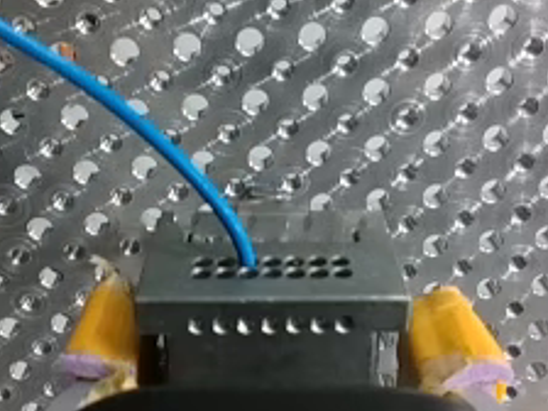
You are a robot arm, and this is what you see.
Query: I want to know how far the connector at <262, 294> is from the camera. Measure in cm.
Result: 11.6cm or so.
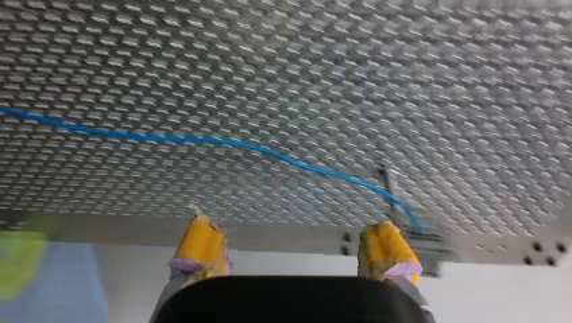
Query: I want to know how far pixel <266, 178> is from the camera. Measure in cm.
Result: 46.2cm or so.
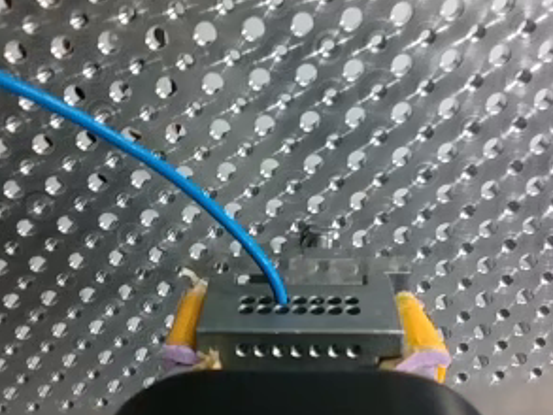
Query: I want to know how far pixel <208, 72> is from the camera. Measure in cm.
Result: 24.5cm or so.
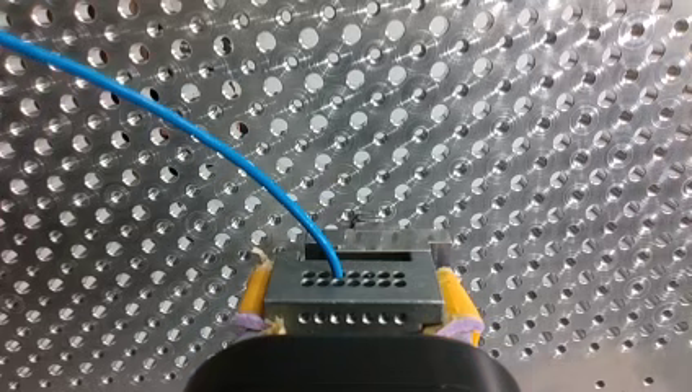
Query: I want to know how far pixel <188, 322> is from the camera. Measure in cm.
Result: 29.6cm or so.
